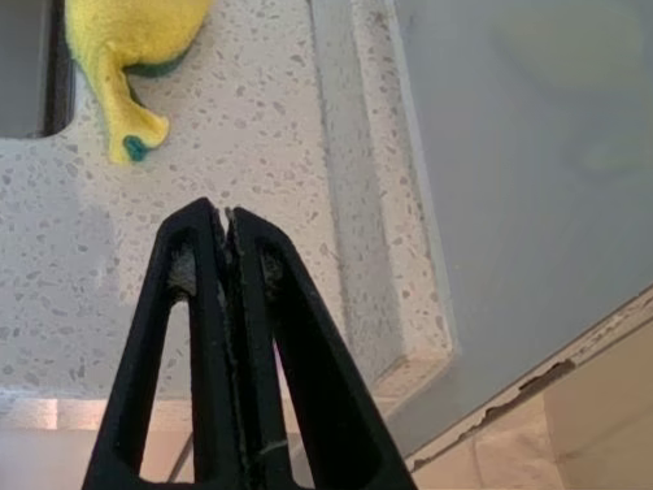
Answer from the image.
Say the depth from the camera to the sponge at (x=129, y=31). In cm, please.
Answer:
About 29.5 cm.
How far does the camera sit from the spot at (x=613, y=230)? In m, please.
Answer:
About 0.202 m.
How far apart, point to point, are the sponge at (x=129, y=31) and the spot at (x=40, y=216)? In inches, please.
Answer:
About 3.0 in.
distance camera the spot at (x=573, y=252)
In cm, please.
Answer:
About 21.5 cm.
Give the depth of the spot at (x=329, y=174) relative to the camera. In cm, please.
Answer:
About 32.0 cm.
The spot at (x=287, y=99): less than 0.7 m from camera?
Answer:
Yep.
